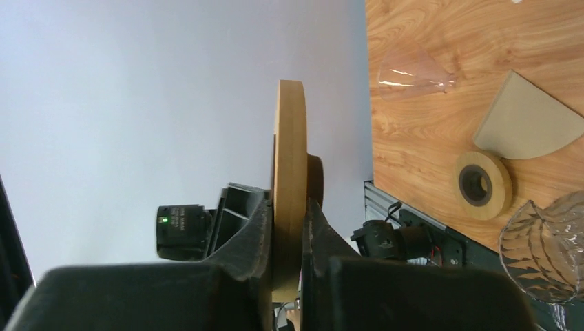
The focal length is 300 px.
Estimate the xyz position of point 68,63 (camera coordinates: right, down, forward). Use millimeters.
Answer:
(-525, -239, 695)

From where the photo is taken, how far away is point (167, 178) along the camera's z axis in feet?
2.557

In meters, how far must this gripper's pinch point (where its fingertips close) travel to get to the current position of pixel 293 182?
0.039

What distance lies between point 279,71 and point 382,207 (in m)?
0.449

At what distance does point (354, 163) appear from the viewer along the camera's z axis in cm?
85.2

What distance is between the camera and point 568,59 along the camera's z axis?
0.310m

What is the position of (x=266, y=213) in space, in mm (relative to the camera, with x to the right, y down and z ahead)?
(-8, 19, 111)

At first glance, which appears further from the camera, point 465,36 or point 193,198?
point 193,198

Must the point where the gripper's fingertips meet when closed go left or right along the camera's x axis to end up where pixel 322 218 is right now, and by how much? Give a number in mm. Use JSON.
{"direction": "right", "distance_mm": 18}

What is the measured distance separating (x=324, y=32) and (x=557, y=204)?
637mm

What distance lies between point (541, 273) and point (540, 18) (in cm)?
28.0

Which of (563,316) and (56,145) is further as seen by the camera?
(56,145)

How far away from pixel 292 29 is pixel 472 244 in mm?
627

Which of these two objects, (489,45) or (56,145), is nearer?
(489,45)

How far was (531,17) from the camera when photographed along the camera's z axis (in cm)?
34.2

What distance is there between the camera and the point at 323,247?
0.080 metres

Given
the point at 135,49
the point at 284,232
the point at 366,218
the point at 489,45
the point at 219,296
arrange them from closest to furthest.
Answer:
the point at 219,296 → the point at 284,232 → the point at 489,45 → the point at 135,49 → the point at 366,218

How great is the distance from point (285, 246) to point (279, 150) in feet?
0.120

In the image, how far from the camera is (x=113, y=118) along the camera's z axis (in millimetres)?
734

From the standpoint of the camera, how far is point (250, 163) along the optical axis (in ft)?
2.645

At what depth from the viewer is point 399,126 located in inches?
25.72

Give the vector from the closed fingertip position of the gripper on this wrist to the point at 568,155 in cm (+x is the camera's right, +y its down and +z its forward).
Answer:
(31.3, -2.7, 17.2)

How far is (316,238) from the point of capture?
0.286ft

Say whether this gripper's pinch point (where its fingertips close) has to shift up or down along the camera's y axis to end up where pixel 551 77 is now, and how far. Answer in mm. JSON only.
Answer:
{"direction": "up", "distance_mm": 115}

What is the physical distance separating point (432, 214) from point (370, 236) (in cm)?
13.6

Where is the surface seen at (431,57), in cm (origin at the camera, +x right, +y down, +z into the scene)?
(25.2, -18.8, 52.0)

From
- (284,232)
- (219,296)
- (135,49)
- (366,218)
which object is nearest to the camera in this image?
(219,296)
